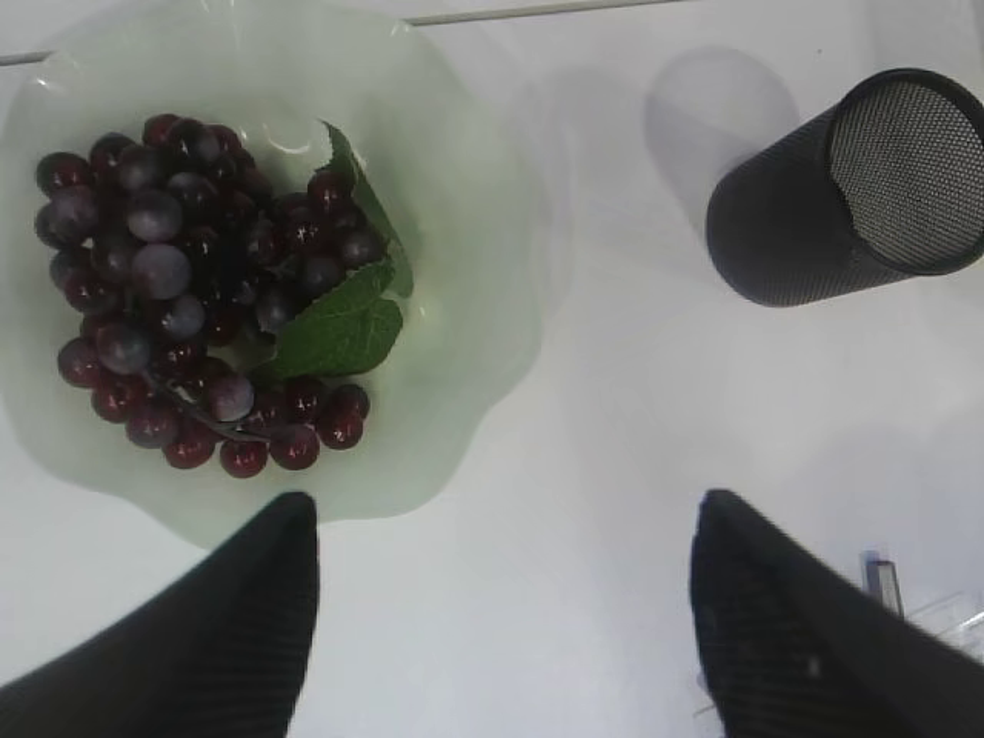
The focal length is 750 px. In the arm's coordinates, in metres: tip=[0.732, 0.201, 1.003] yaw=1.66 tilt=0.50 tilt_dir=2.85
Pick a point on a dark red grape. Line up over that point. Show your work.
Dark red grape: at (63, 169)
Going straight down, the gripper lands at: (399, 460)
Error right in the picture ≈ -0.124 m
Error up in the picture ≈ 0.106 m
Picture right, in the arm's axes = (cos(yaw), sin(yaw)) = (cos(1.66), sin(1.66)) = (-0.089, 0.996)
Picture up, in the arm's axes = (-sin(yaw), cos(yaw)) = (-0.996, -0.089)
Move = error right · picture right + error up · picture up = -0.124 · (-0.089, 0.996) + 0.106 · (-0.996, -0.089) = (-0.095, -0.133) m
New position = tip + move = (0.732, 0.201) + (-0.095, -0.133) = (0.637, 0.068) m
Length of the move = √((-0.095)² + (-0.133)²) = 0.163 m
Lined up already (within 0.02 m)? 0.163 ≥ 0.02, so no
